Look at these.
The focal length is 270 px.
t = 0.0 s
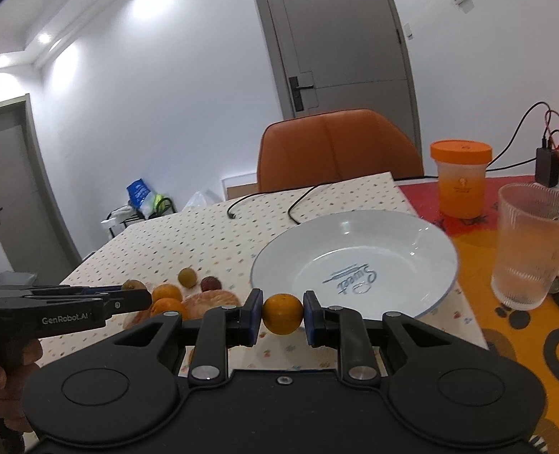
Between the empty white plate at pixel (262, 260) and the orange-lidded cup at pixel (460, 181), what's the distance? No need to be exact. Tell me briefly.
~0.3 metres
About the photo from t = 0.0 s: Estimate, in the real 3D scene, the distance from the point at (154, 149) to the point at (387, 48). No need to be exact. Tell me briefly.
Best guess: 1.8 metres.
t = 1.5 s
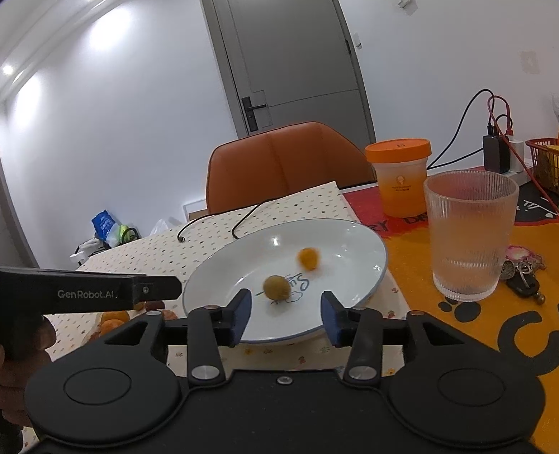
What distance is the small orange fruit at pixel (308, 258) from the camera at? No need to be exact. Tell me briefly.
0.3 metres.
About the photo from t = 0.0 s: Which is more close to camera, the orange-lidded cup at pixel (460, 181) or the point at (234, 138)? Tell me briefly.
The orange-lidded cup at pixel (460, 181), it seems.
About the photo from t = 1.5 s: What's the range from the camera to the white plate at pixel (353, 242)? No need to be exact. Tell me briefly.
The camera is 0.3 metres from the white plate at pixel (353, 242).
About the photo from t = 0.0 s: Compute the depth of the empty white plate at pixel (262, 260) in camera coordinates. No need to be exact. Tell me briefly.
Looks like 0.3 metres.
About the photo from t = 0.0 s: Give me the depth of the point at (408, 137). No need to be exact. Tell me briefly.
It's 1.5 metres away.
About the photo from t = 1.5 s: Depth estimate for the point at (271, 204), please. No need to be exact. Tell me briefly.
Looks like 0.6 metres.
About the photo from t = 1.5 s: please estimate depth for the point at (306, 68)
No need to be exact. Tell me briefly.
Estimated at 1.5 metres.
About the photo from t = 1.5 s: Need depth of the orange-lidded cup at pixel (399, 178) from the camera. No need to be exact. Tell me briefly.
I'd say 0.3 metres.
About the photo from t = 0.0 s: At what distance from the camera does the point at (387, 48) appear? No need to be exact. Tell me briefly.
1.3 metres, roughly.
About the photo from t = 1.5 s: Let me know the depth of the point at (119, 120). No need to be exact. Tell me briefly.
Maybe 1.6 metres.
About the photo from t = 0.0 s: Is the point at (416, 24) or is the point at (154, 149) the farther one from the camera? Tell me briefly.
It's the point at (154, 149).
